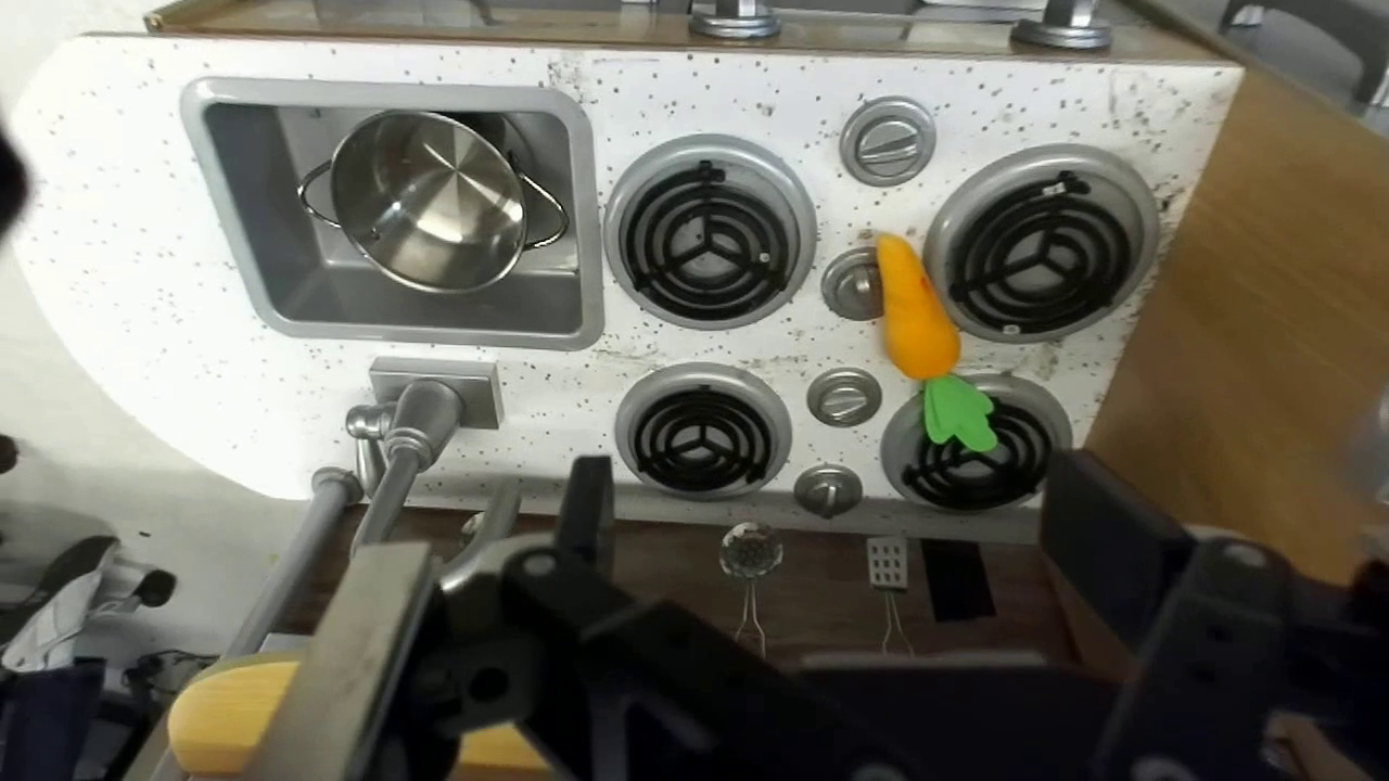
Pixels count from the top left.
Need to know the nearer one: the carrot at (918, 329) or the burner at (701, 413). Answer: the carrot
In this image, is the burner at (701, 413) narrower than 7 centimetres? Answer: no
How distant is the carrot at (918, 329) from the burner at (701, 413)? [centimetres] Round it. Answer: 17 centimetres
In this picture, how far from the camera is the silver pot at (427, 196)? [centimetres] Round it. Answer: 52 centimetres
